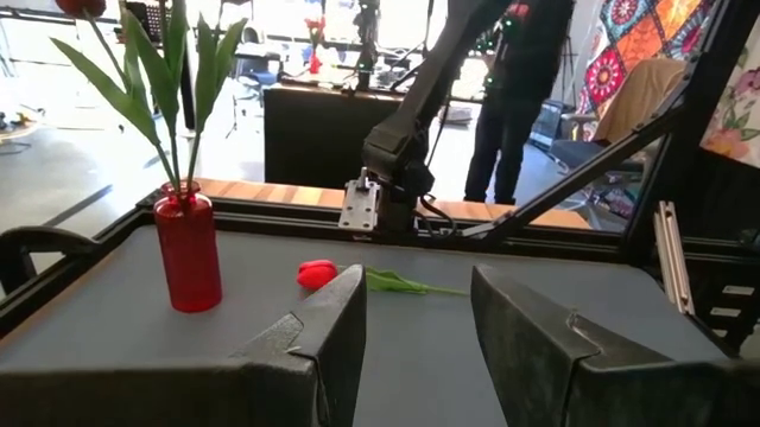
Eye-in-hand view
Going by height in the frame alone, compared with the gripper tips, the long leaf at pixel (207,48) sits higher.
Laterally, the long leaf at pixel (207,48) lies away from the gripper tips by 15.4 centimeters to the left.
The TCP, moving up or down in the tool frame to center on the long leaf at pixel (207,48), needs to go 7.9 centimeters up.
